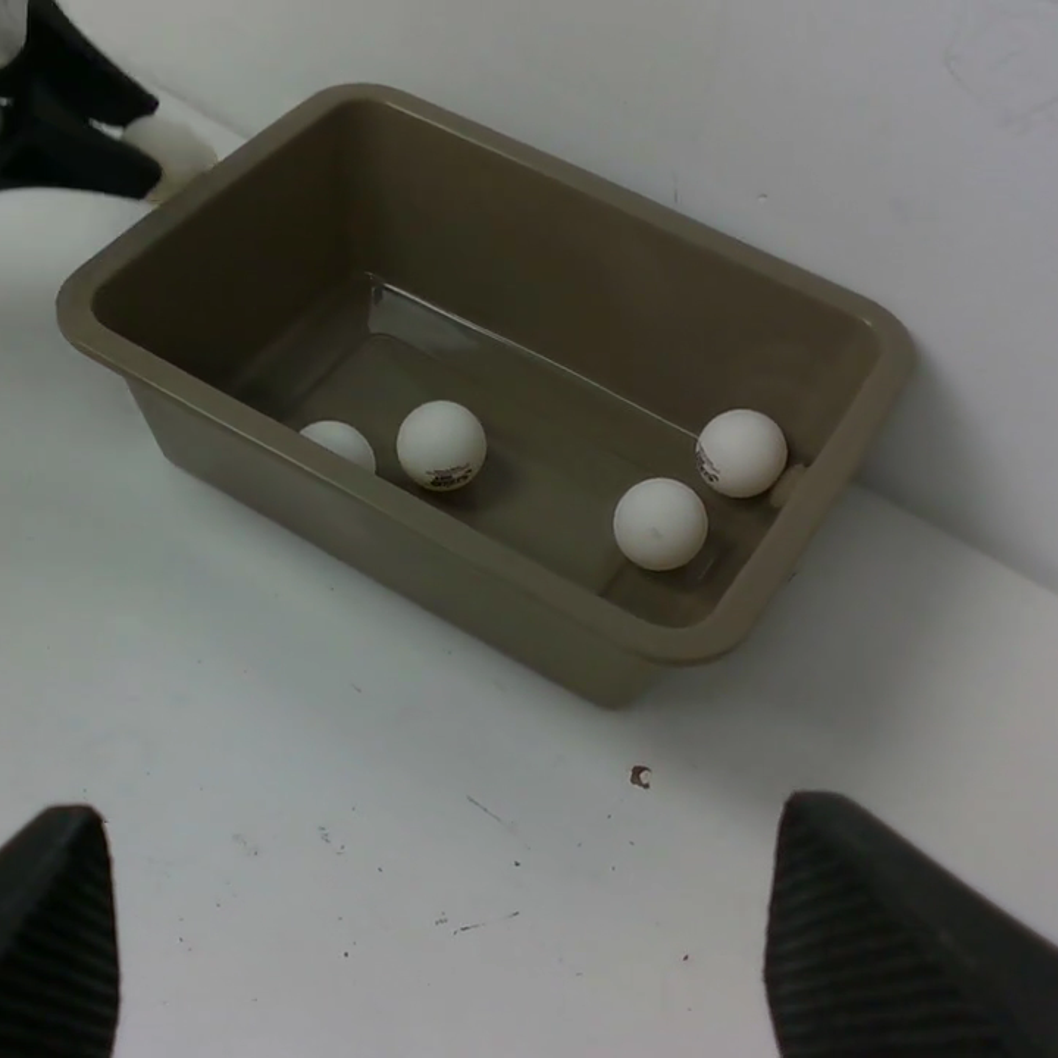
Width of the bin please. Answer in centimeters. A rough figure will do. Answer in JSON.

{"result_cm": 21}

From the camera, how far is the bin? Answer in centimeters. A rough figure will do. Answer in JSON.

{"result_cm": 53}

